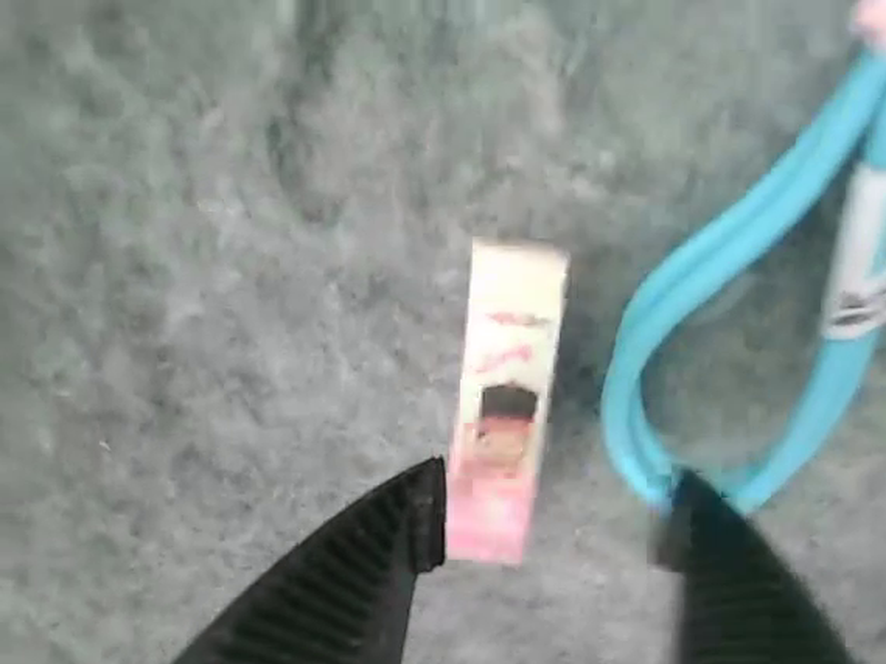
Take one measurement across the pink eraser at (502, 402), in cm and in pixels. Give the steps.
Real size ~ 1.5 cm
Edges: (458, 397), (548, 408)
Size in pixels = sqrt((548 - 458)**2 + (408 - 397)**2) = 91 px
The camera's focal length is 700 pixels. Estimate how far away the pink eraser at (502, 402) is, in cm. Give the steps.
Distance from the camera = focal length * real size / size in pixels = 700 * 1.5 / 91 = 11.5 cm
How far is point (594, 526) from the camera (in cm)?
16.6
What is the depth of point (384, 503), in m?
0.117
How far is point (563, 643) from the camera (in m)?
0.186
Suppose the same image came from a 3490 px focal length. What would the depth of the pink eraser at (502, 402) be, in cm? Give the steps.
Distance from the camera = focal length * real size / size in pixels = 3490 * 1.5 / 91 = 57.5 cm
